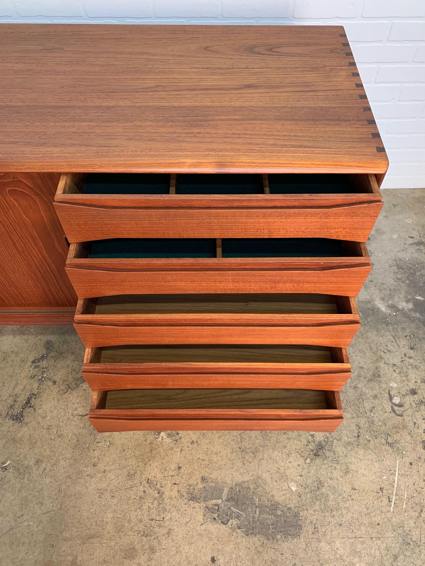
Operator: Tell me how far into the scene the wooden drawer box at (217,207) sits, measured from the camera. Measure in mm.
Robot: approx. 941 mm
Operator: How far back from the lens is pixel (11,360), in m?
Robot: approx. 1.338 m
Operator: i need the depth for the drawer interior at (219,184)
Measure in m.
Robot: approx. 1.074 m
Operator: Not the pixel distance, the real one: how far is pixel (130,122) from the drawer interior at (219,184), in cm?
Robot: approx. 18.3 cm
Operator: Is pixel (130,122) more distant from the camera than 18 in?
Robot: yep
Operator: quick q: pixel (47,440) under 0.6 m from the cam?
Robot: nope
